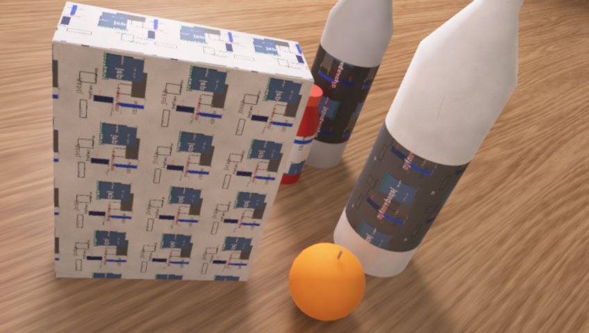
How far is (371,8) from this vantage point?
0.542 metres

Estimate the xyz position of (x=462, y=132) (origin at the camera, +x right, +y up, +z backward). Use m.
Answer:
(0.141, 0.029, -0.425)

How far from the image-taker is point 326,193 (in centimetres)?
62.2

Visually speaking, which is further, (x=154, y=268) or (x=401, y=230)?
(x=401, y=230)

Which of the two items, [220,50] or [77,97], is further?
[220,50]

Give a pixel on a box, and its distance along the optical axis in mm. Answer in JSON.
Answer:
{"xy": [167, 143], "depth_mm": 365}

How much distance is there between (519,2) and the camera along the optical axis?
390mm

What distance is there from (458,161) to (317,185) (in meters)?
0.217

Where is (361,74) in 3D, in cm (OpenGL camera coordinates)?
(7.6, 10.5, -58.0)

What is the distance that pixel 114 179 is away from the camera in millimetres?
377

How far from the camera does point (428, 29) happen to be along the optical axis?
4.005 ft

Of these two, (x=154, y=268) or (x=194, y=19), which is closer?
(x=154, y=268)

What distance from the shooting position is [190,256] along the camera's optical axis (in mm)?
447

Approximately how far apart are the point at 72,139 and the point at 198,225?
12.4 cm

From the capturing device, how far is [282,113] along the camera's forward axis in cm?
36.7

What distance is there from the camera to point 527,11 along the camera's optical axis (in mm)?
1635

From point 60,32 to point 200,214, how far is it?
17.4cm

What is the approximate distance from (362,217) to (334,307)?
10.5 centimetres
